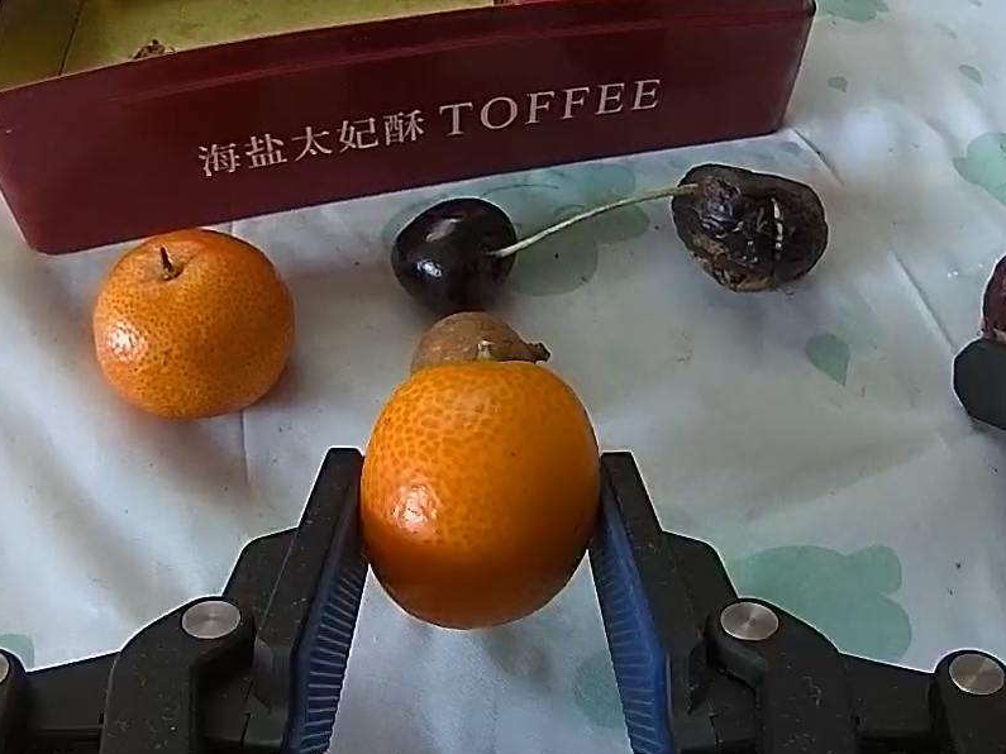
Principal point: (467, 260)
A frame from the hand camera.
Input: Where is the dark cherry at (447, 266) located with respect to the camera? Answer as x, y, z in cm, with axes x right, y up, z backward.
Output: [-0.7, 0.1, -16.4]
